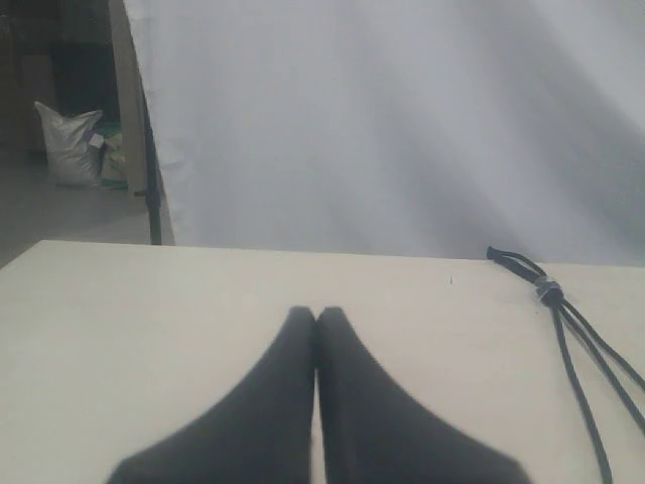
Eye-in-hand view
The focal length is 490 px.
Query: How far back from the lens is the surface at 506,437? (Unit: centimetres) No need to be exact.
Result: Somewhere near 39cm.
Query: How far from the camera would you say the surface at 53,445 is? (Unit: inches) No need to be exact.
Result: Maybe 14in.
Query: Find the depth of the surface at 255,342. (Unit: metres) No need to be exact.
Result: Somewhere near 0.49m.
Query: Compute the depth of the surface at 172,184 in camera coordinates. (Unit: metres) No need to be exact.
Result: 0.78m from the camera.
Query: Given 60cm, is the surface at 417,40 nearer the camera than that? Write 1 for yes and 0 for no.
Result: 0
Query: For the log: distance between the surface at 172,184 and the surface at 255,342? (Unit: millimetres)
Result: Estimated: 378mm.
